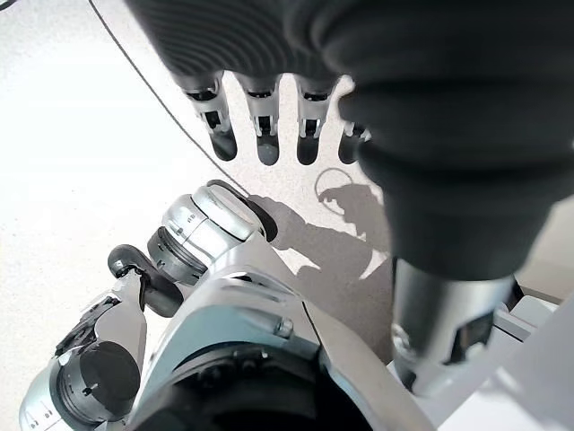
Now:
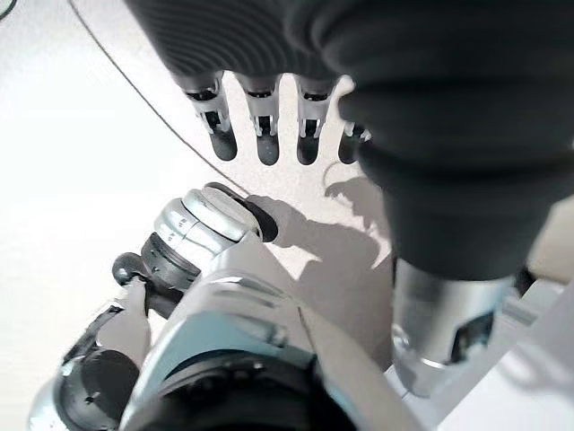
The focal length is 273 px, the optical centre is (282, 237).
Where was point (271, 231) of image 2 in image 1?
[271, 232]
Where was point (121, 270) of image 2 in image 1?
[118, 262]
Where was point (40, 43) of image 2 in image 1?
[51, 30]
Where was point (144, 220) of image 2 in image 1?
[144, 214]
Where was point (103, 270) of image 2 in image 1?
[99, 262]
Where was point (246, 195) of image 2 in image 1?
[247, 195]
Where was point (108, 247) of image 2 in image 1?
[106, 239]
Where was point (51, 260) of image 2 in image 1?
[46, 249]
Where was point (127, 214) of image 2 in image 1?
[127, 206]
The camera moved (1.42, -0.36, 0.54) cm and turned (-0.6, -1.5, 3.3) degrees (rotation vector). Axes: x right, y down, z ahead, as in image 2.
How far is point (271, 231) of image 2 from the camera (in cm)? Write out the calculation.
Match in image 1: (271, 232)
Lens distortion: small
Corrected for the turn = (271, 232) rotated by (0.6, 1.5, -3.3) degrees = (278, 230)
Shift in x = 278 - 271 = 7 px, too small to triangulate
Depth by eye ≈ 66.7 cm
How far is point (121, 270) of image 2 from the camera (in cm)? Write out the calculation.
Match in image 1: (118, 262)
Lens distortion: small
Corrected for the turn = (118, 262) rotated by (0.6, 1.5, -3.3) degrees = (129, 268)
Shift in x = 129 - 121 = 8 px, too small to triangulate
Depth by eye ≈ 56.2 cm
